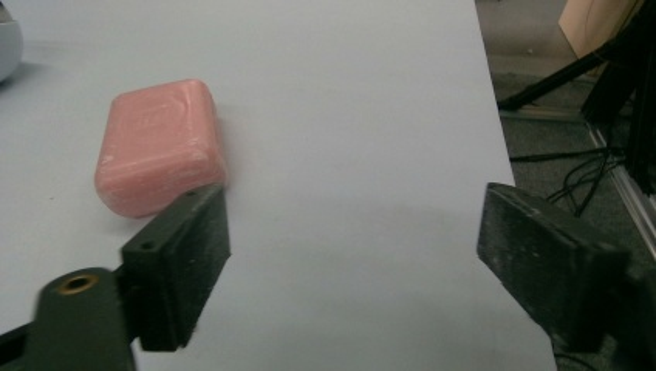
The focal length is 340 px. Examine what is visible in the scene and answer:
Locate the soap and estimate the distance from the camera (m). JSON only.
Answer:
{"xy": [158, 147], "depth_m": 0.146}

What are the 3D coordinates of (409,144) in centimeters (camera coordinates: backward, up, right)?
(-17.6, 2.1, 4.3)

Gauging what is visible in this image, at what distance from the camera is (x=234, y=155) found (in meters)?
0.182

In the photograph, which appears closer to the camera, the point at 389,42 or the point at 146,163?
the point at 146,163

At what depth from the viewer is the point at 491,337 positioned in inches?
4.34

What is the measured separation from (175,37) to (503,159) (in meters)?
0.286

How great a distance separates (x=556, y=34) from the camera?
1.402 meters

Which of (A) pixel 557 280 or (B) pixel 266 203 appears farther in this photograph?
(B) pixel 266 203

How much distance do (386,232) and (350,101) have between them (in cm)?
9.8

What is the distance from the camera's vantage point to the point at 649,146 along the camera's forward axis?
81.1 cm

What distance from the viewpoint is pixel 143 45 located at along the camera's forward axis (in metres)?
0.293

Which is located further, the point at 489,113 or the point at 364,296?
the point at 489,113

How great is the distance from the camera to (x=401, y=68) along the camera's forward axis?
0.745 feet

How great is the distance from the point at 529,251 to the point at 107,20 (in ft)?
1.406

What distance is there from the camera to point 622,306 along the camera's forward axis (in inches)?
2.37

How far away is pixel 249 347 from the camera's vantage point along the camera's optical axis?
11.4cm

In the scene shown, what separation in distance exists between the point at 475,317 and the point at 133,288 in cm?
10.5

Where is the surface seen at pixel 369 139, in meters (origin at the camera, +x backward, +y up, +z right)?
(-0.181, 0.024, 0.022)
